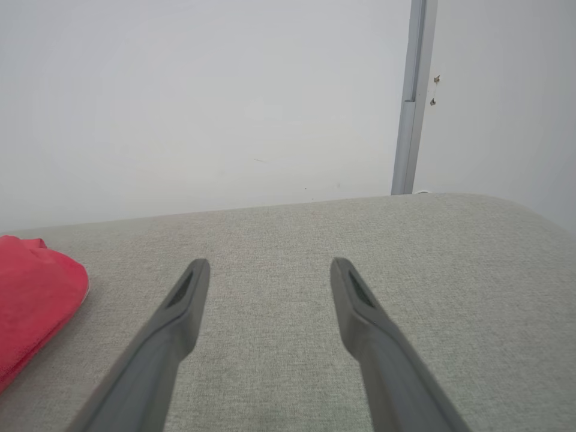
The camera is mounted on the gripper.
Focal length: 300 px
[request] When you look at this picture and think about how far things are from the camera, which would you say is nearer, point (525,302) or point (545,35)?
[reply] Point (525,302).
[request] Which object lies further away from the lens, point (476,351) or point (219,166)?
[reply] Point (219,166).
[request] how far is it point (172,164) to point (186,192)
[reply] 60 mm.
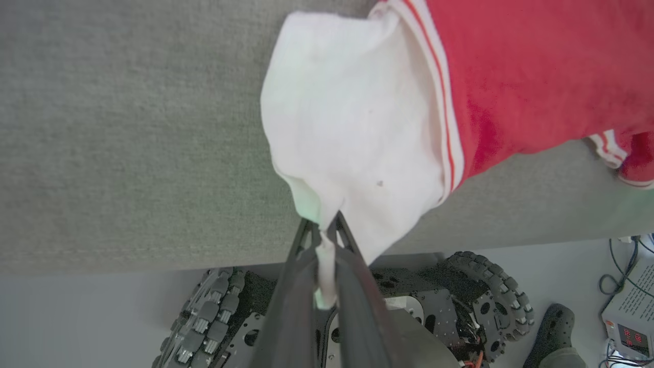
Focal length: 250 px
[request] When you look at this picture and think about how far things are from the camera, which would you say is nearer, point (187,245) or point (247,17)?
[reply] Point (247,17).
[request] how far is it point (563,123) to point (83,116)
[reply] 280 mm.
